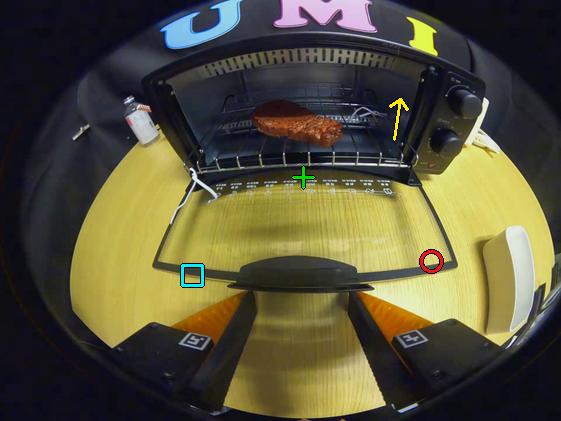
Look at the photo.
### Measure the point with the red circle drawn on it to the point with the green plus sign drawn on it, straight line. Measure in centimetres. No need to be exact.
~18 cm.

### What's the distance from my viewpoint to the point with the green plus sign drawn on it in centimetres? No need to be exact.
~23 cm.

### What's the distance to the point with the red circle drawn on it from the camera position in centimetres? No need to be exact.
~14 cm.

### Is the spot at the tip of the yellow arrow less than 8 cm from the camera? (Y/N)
N.

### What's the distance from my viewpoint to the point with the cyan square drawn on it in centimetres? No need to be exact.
~17 cm.

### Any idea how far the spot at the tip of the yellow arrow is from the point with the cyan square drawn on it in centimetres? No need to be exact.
~31 cm.

